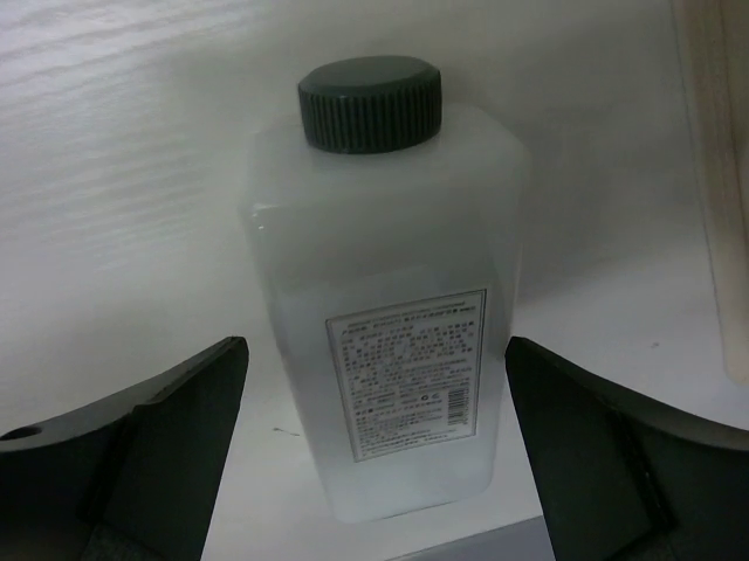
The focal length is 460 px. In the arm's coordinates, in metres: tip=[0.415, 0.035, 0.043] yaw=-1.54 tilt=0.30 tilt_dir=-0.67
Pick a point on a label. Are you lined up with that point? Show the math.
Label: pixel (406, 359)
Where the gripper would land: (373, 345)
Gap right in the picture: about 0.009 m
Gap up in the picture: about 0.002 m
Picture right, in the arm's axes = (cos(yaw), sin(yaw)) = (cos(-1.54), sin(-1.54)) = (0.031, -1.000)
Picture up, in the arm's axes = (-sin(yaw), cos(yaw)) = (1.000, 0.031)
Move = gap right * picture right + gap up * picture up = 0.009 * (0.031, -1.000) + 0.002 * (1.000, 0.031) = (0.002, -0.009) m
Goal = tip + move = (0.415, 0.035) + (0.002, -0.009) = (0.417, 0.026) m
Distance to move = sqrt(0.002^2 + (-0.009)^2) = 0.009 m
Lined up (within 0.02 m)? 0.009 < 0.02, so yes
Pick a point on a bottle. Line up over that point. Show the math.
Bottle: pixel (380, 209)
Where the gripper would land: (373, 345)
Gap right in the picture: about 0.001 m
Gap up in the picture: about 0.053 m
Picture right, in the arm's axes = (cos(yaw), sin(yaw)) = (cos(-1.54), sin(-1.54)) = (0.031, -1.000)
Picture up, in the arm's axes = (-sin(yaw), cos(yaw)) = (1.000, 0.031)
Move = gap right * picture right + gap up * picture up = 0.001 * (0.031, -1.000) + 0.053 * (1.000, 0.031) = (0.053, 0.001) m
Goal = tip + move = (0.415, 0.035) + (0.053, 0.001) = (0.468, 0.036) m
Distance to move = sqrt(0.053^2 + 0.001^2) = 0.053 m
Lined up already (within 0.02 m)? 0.053 >= 0.02, so no
